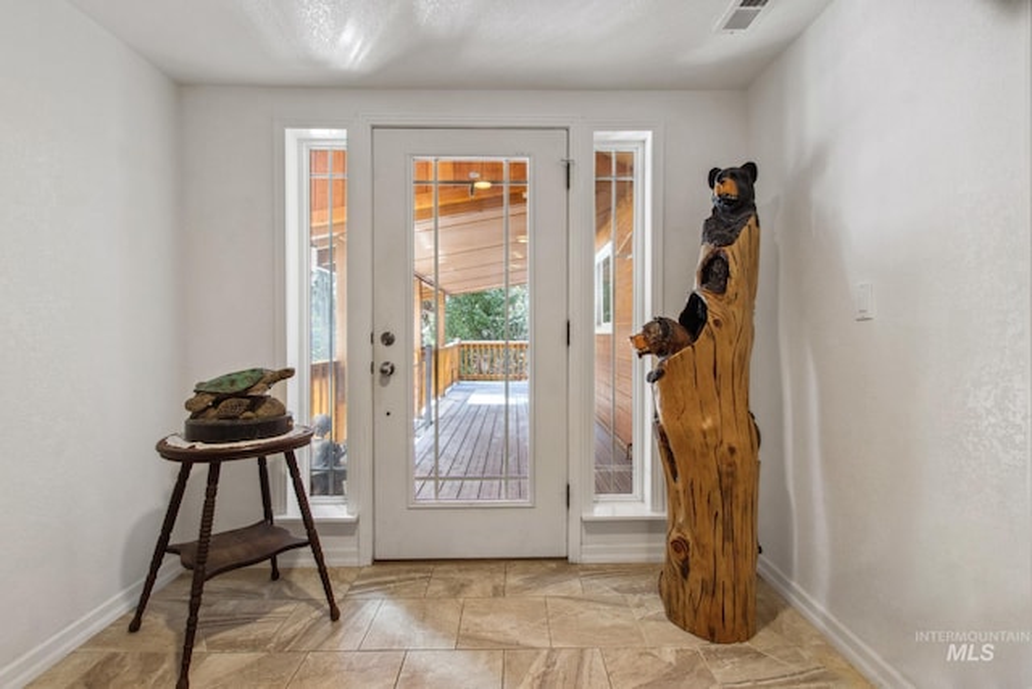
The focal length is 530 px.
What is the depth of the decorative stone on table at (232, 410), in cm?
183.7
